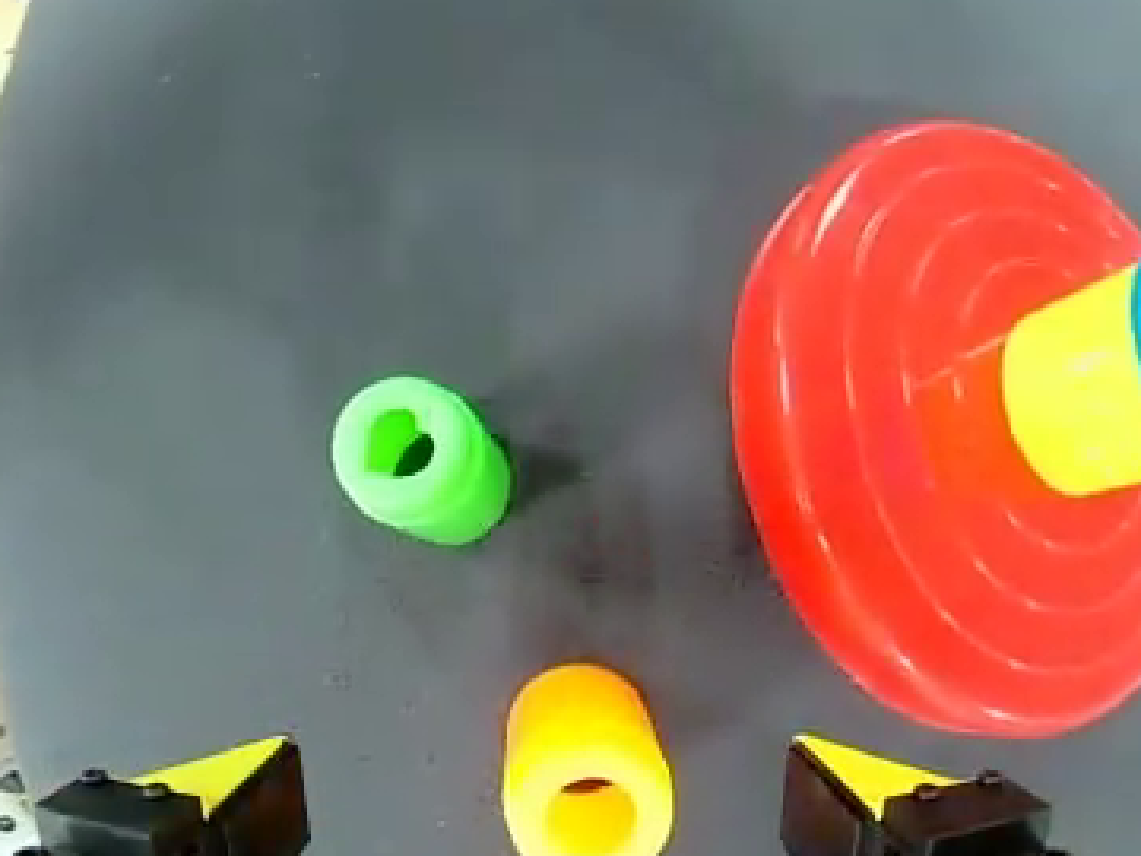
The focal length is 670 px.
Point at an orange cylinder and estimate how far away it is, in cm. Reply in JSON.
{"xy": [587, 791], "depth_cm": 9.9}
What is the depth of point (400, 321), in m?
0.155
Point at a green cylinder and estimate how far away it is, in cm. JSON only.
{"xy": [397, 426], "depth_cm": 10.4}
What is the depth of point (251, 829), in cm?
8.3
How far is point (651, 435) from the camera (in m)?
0.153
